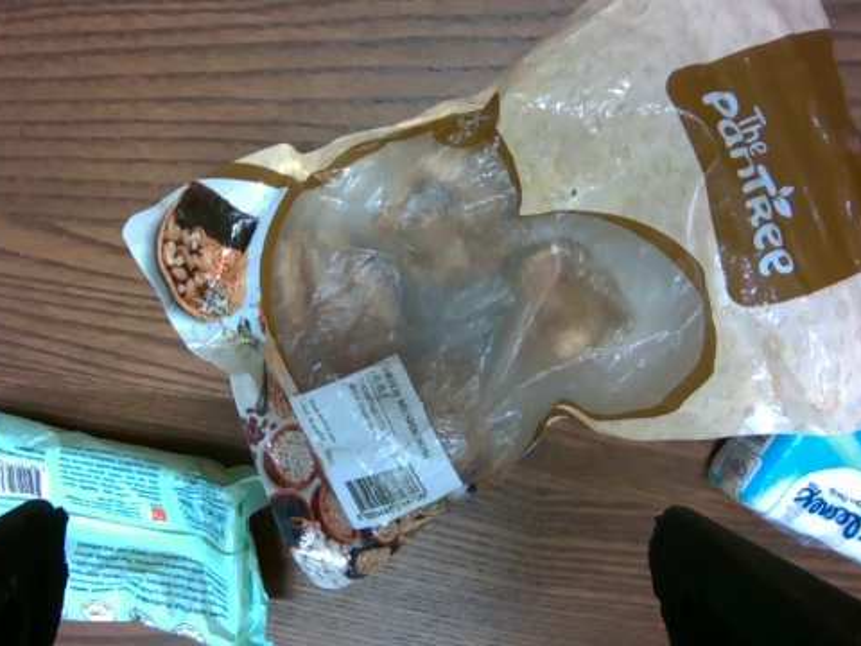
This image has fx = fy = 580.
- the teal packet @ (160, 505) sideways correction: 7.6 cm to the left
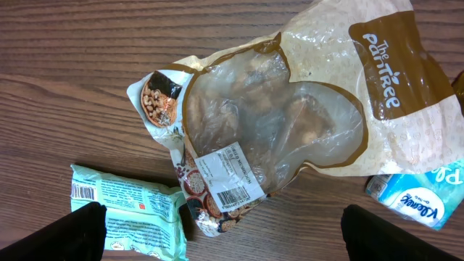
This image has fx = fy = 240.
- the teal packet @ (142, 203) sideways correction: 7.7 cm to the left
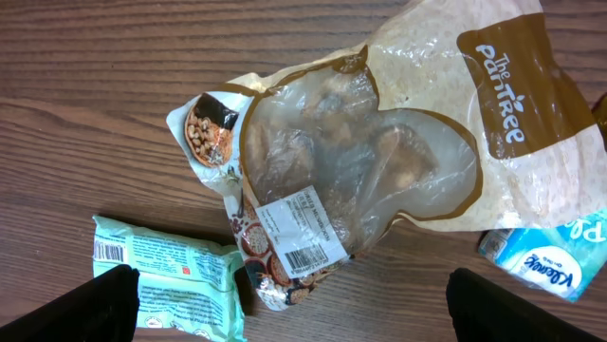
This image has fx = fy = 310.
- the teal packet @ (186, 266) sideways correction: 7.7 cm to the left
